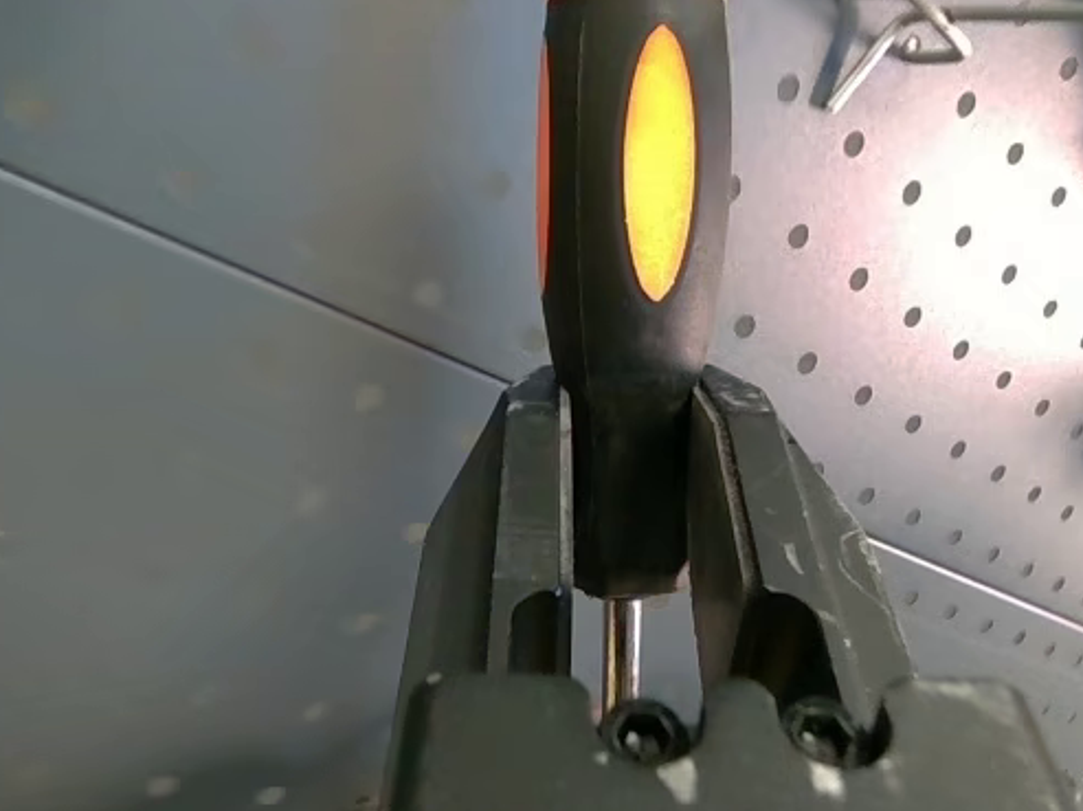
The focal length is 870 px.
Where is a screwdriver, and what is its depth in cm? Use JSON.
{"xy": [633, 84], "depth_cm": 10.3}
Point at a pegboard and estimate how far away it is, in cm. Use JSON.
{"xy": [203, 286], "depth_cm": 15.6}
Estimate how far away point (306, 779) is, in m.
0.205
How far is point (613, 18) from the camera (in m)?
0.102
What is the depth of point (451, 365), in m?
0.183
